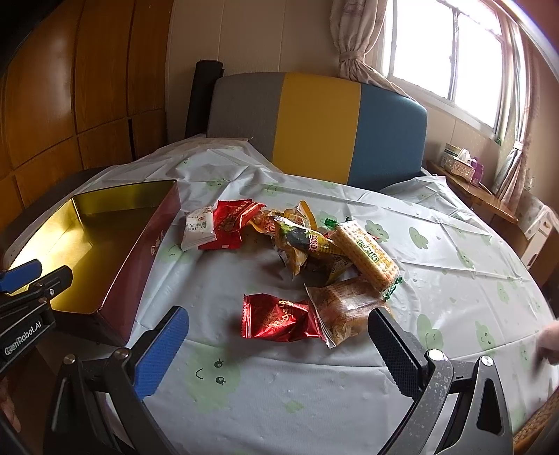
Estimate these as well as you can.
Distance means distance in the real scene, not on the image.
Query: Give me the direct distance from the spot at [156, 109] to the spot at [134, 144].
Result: 31.6 cm
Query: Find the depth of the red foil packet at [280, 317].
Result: 17.8 cm
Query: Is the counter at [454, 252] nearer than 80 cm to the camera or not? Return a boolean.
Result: True
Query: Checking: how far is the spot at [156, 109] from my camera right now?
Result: 107.0 cm
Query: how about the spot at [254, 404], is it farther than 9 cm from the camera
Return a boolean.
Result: True
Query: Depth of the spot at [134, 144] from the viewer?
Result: 100.3 cm
